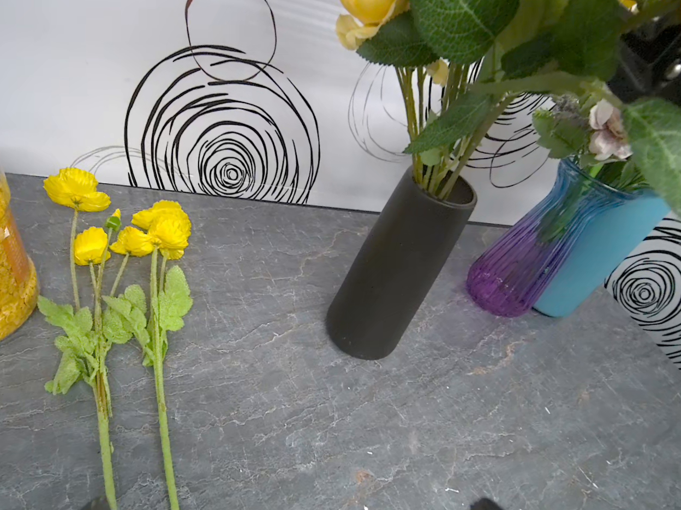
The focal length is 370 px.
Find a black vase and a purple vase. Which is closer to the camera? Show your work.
Black vase: pixel (417, 229), depth ≈ 33.7 cm
Purple vase: pixel (512, 273), depth ≈ 54.7 cm
Depths: 33.7 < 54.7
Answer: black vase
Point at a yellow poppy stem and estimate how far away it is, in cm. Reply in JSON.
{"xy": [155, 325], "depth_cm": 38.5}
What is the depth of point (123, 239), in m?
0.448
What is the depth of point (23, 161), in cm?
54.0
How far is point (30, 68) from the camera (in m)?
0.475
